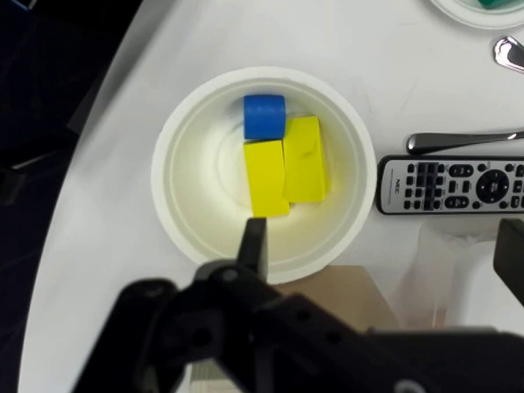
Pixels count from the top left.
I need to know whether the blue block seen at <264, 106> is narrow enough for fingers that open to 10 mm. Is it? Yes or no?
no
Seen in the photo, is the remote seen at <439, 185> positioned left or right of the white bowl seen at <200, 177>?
right
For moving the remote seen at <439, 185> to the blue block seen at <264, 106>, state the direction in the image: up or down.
up
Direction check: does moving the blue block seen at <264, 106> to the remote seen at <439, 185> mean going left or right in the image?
right
